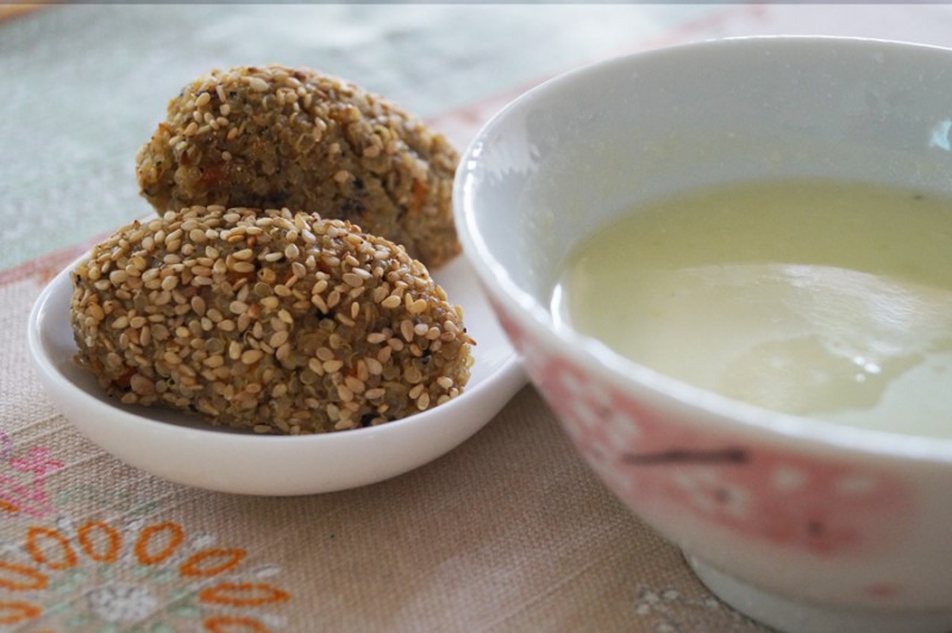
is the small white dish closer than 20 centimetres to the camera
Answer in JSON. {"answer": false}
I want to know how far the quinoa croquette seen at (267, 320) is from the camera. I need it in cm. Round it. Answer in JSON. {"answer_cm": 29}
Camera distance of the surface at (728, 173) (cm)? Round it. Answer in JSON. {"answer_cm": 33}
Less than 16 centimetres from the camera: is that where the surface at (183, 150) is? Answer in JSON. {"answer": false}
